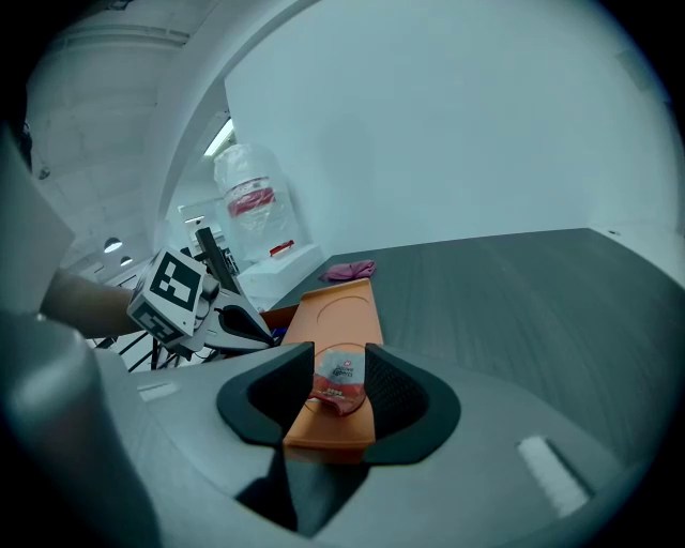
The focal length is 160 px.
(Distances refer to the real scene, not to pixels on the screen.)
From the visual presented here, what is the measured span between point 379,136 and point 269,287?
0.65 meters

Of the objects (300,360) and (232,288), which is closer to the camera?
(300,360)

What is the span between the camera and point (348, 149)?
1.704 feet

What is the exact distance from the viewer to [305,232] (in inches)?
30.33

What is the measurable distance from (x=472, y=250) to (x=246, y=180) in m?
0.73

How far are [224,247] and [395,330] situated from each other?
490.8cm

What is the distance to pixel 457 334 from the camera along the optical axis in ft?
0.67

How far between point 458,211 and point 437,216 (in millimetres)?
77

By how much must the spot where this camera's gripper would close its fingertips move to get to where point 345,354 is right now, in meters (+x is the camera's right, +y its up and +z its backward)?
(0.008, -0.036, -0.051)

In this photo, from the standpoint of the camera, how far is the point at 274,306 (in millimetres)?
457

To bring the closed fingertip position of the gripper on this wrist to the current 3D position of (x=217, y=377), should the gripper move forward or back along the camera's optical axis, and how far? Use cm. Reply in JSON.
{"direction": "back", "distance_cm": 6.2}

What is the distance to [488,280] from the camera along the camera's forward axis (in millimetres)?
275

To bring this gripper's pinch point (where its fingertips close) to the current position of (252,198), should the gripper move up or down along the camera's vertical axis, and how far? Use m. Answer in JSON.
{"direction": "up", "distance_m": 0.280}

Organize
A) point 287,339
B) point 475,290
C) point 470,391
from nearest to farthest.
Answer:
point 470,391, point 287,339, point 475,290

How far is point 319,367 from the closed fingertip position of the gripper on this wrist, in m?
0.07

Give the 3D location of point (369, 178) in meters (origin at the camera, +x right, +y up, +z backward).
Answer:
(0.094, 0.331, -0.545)

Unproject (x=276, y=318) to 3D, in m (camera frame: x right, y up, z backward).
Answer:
(-0.144, -0.106, -0.327)

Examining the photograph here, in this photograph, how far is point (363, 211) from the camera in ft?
2.01

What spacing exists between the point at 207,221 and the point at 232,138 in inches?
87.34

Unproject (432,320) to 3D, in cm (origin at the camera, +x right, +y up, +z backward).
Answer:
(15.0, -8.7, -24.9)

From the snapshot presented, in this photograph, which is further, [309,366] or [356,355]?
[356,355]

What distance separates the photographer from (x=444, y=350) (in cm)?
19.2

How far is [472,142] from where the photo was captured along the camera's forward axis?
0.35 m

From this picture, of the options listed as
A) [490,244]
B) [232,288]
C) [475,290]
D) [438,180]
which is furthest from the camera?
[232,288]

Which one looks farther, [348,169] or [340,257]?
[340,257]

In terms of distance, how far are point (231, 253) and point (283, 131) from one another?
4.26 metres

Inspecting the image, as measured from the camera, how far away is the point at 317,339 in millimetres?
192
